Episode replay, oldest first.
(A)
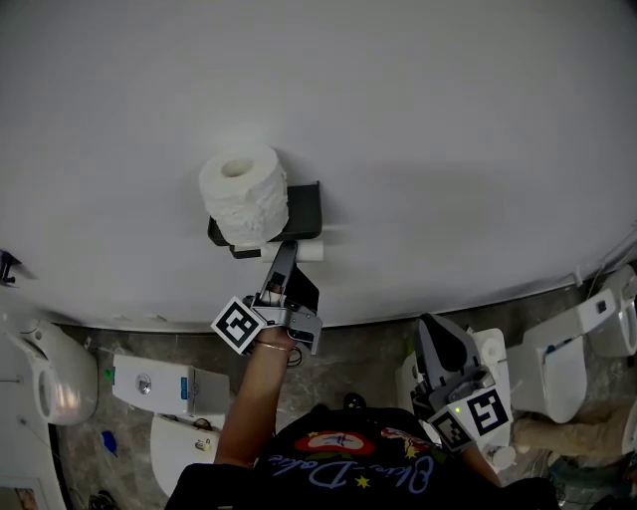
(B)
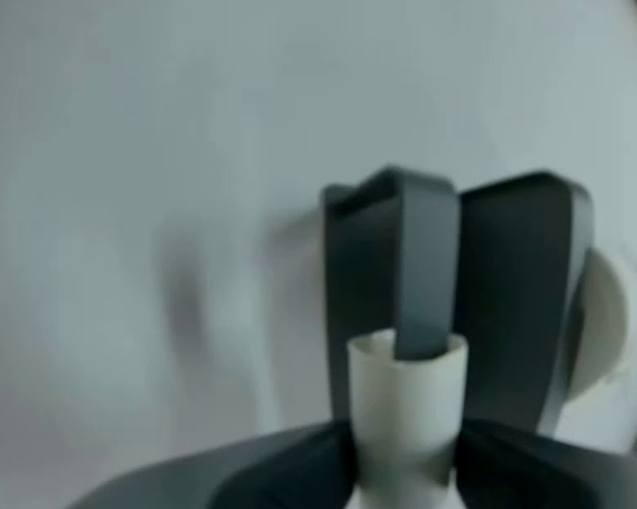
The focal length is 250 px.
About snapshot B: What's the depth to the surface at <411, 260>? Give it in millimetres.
The range from the camera to the surface at <411, 260> is 66 mm.
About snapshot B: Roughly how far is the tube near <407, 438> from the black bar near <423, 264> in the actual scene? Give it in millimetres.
The direct distance between the tube near <407, 438> and the black bar near <423, 264> works out to 54 mm.
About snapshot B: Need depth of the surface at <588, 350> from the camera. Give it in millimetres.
The camera is separated from the surface at <588, 350> by 60 mm.
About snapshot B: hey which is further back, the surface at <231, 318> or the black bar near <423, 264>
Ranking the surface at <231, 318> and the black bar near <423, 264> by depth, the farther comes out as the surface at <231, 318>.
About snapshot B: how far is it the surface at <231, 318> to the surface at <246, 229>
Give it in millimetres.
The surface at <246, 229> lies at a distance from the surface at <231, 318> of about 55 mm.
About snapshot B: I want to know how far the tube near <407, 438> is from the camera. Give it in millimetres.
The distance from the camera to the tube near <407, 438> is 58 mm.
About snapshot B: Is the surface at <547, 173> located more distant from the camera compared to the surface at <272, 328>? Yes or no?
no
